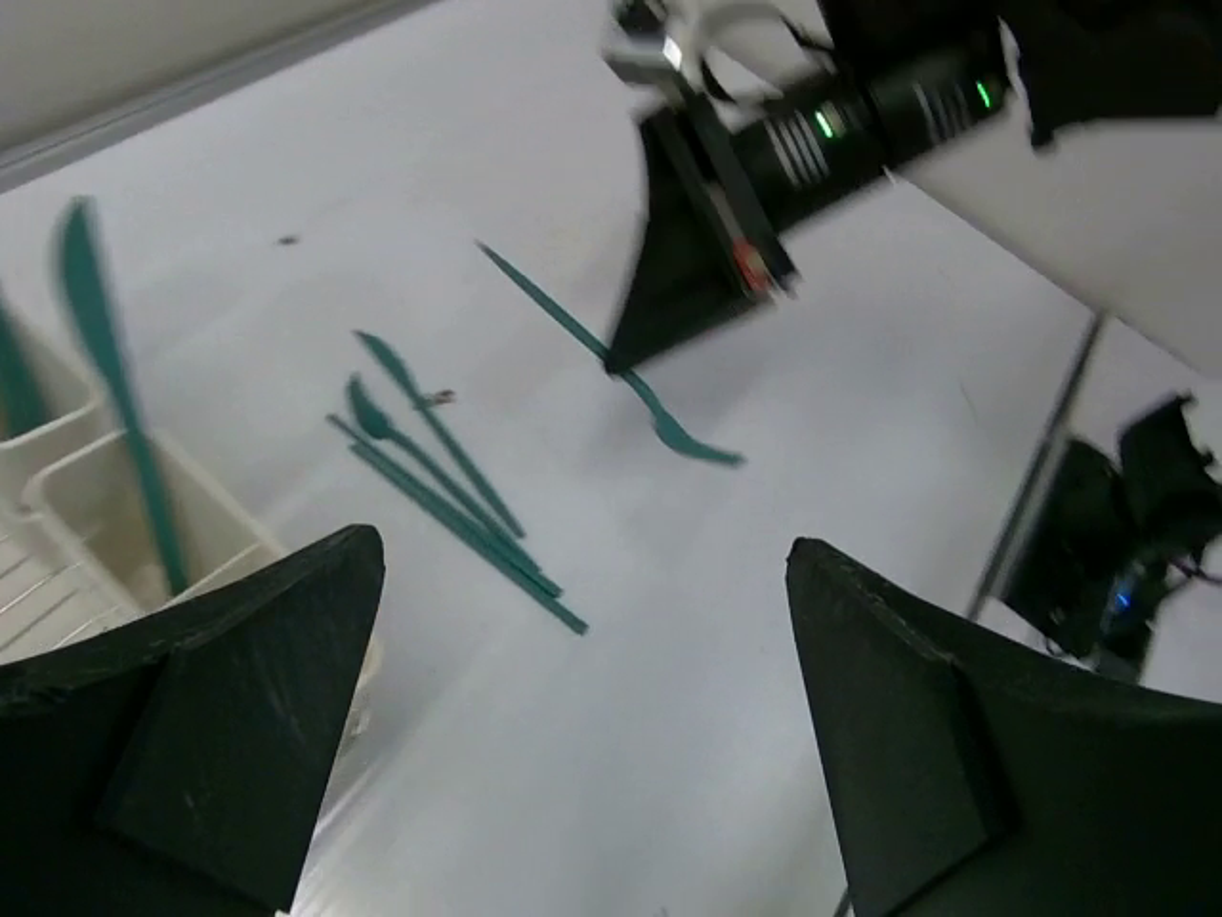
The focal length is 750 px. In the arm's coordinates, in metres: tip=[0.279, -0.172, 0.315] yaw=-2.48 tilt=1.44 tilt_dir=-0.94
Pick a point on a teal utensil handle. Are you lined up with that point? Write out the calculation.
Teal utensil handle: pixel (363, 449)
Spot straight below the gripper: (465, 787)
Error right in the image: about -0.087 m
Error up in the image: about 0.194 m
Image right, in the arm's axes = (cos(yaw), sin(yaw)) = (cos(-2.48), sin(-2.48)) = (-0.789, -0.614)
Image up, in the arm's axes = (-sin(yaw), cos(yaw)) = (0.614, -0.789)
Move = error right * image right + error up * image up = -0.087 * (-0.789, -0.614) + 0.194 * (0.614, -0.789) = (0.188, -0.100) m
Goal = tip + move = (0.279, -0.172) + (0.188, -0.100) = (0.467, -0.272) m
Length of the move = sqrt(0.188^2 + (-0.100)^2) = 0.213 m
Lined up (within 0.02 m)? 0.213 >= 0.02, so no
